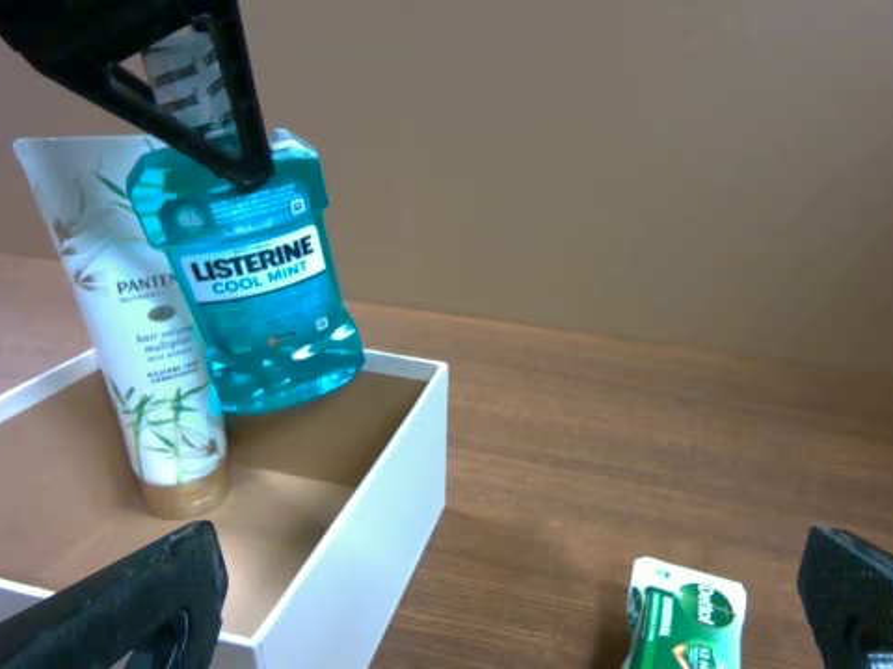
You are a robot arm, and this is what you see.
If you stood facing the lens, would the white Pantene tube be on your right compared to the bottle @ (x=242, y=240)?
a) no b) yes
Answer: b
If the bottle @ (x=242, y=240) should be pushed away from the white Pantene tube, do the fingers go on its right or left side in the camera image?
a) right b) left
Answer: b
